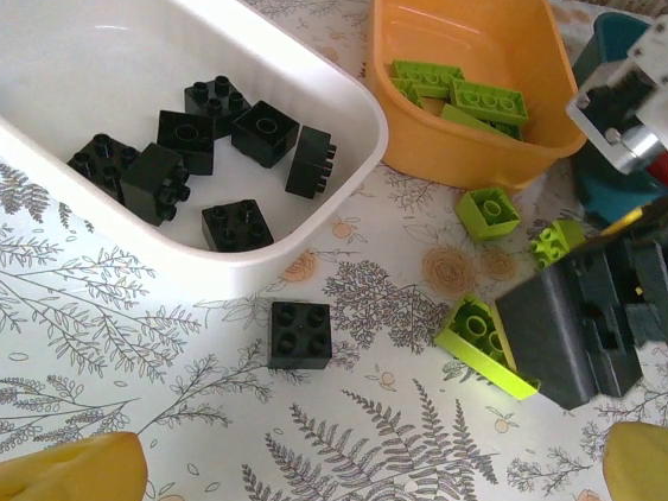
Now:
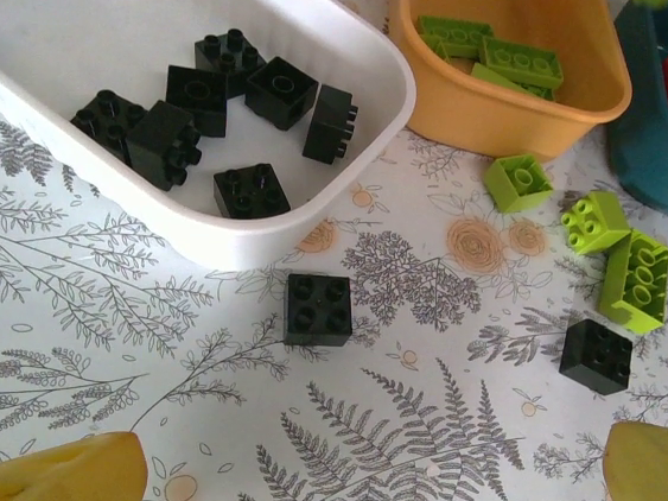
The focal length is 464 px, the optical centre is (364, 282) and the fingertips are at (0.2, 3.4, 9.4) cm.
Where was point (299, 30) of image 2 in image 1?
[281, 76]
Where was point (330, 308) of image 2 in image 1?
[311, 333]
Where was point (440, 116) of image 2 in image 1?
[413, 153]
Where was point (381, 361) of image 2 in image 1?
[360, 383]
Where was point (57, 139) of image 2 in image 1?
[55, 179]
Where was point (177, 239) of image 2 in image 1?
[167, 271]
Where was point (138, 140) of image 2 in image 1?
[131, 180]
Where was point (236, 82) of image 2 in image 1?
[223, 124]
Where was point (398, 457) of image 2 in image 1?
[377, 474]
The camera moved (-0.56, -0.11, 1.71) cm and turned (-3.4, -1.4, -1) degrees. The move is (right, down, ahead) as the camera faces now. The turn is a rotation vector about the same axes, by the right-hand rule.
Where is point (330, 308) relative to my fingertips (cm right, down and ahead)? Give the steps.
Same point in image 1: (311, 333)
Lens distortion: small
Corrected for the turn = (311, 333) rotated by (3.4, 1.4, 1) degrees = (322, 304)
Shift in x = 322 - 330 = -8 px, too small to triangulate
Estimated depth ≈ 22.7 cm
Right of the camera = (x - centre x) · depth / focal length = (330 - 364) · 22.7 / 464 = -1.7 cm
Down from the camera = (y - centre y) · depth / focal length = (308 - 282) · 22.7 / 464 = 1.3 cm
From the fingertips = (right, down, depth) - fingertips = (-1.7, 1.3, 22.7) - (0.2, 3.4, 9.4) = (-1.9, -2.1, 13.3) cm
Would the fingertips close on that exact spot? no
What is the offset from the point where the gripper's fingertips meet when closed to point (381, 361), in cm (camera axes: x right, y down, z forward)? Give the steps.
Same point in image 1: (360, 383)
Lens distortion: small
Corrected for the turn = (360, 383) rotated by (3.4, 1.4, 1) degrees = (370, 355)
Shift in x = 370 - 381 = -11 px
Pixels from centre = 370 - 364 = 6 px
Depth = (focal length · move right - pixels from centre · move ahead) / shift = (464 · (-0.56) - 6 · 1.71) / (-11) = (-259.84 - 10.26) / (-11) = -270.1 / (-11) = 24.6 cm
Right of the camera = (x - centre x) · depth / focal length = (381 - 364) · 24.6 / 464 = 0.9 cm
Down from the camera = (y - centre y) · depth / focal length = (361 - 282) · 24.6 / 464 = 4.2 cm
From the fingertips = (right, down, depth) - fingertips = (0.9, 4.2, 24.6) - (0.2, 3.4, 9.4) = (0.7, 0.8, 15.2) cm
Would the fingertips close on that exact spot? no
